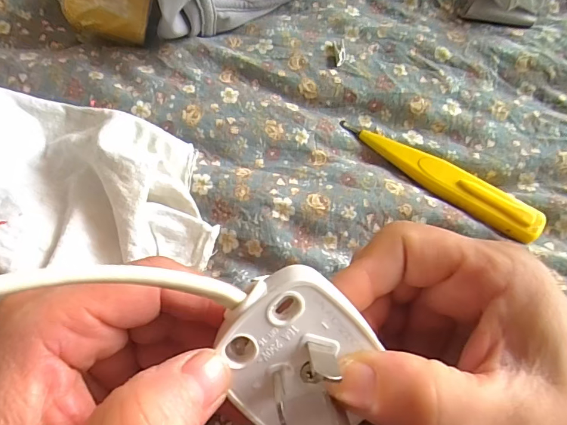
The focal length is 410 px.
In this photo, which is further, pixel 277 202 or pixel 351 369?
pixel 277 202

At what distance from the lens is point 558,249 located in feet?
0.742

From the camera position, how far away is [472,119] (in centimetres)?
25.4

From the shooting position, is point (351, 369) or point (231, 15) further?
point (231, 15)

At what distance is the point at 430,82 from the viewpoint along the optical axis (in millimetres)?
262

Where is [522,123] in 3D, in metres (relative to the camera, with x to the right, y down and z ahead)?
(0.150, -0.056, 0.255)

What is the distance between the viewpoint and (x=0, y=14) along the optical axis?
277mm

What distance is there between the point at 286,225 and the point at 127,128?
102mm

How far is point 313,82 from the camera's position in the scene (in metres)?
0.257

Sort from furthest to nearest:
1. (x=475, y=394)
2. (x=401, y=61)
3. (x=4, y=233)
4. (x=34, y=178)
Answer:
(x=401, y=61), (x=34, y=178), (x=4, y=233), (x=475, y=394)

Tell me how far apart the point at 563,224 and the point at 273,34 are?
212mm

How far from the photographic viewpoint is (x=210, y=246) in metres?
0.211

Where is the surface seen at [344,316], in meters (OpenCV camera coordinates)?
(0.019, 0.032, 0.125)

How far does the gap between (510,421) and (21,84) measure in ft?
0.968

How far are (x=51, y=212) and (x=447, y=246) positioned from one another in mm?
193

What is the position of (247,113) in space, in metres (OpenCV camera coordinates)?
(-0.022, -0.060, 0.247)

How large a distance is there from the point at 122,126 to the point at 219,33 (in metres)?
0.108

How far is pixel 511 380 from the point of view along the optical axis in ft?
0.395

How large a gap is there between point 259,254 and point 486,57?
197mm

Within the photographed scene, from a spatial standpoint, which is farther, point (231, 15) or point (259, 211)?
point (231, 15)

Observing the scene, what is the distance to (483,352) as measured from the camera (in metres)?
0.131

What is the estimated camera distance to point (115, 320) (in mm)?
129

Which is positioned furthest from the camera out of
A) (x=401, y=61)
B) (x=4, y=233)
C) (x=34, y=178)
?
(x=401, y=61)
